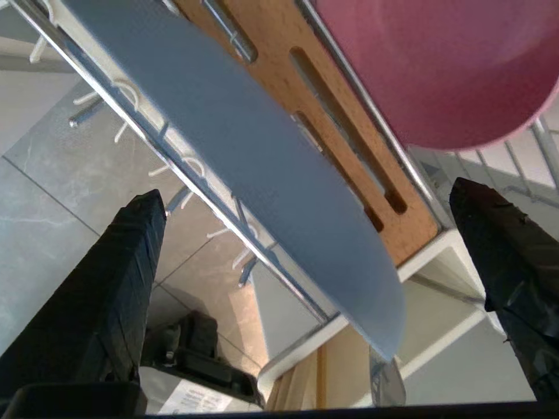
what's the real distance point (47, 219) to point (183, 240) Approximately 253 mm
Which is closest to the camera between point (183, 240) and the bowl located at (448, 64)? The bowl located at (448, 64)
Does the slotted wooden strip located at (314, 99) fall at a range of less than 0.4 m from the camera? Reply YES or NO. YES
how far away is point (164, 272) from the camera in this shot Approximately 794 mm
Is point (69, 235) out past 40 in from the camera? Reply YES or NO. NO
